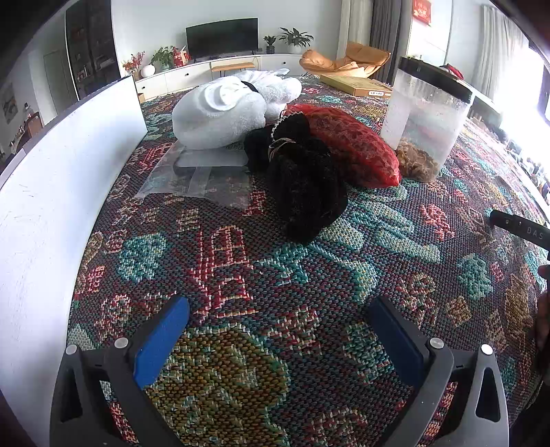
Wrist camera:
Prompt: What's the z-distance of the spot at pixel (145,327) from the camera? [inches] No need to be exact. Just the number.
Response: 3

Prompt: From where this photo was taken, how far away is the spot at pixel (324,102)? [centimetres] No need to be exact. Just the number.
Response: 31

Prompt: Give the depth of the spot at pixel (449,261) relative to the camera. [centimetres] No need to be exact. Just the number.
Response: 13

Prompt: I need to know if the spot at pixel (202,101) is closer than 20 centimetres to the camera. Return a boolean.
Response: true

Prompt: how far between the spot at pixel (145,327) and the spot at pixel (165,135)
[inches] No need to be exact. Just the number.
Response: 10

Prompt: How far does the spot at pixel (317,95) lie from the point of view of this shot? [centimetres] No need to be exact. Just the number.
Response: 33

